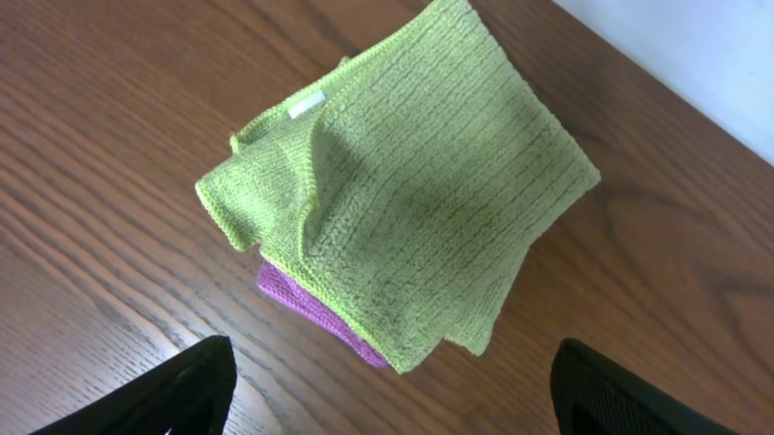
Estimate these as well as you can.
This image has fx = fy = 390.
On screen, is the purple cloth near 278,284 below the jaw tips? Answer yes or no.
no
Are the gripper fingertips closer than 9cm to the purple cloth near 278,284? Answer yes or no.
no
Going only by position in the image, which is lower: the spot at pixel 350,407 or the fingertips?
the spot at pixel 350,407
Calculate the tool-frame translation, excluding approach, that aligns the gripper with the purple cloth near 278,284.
left 5.8cm and down 5.0cm
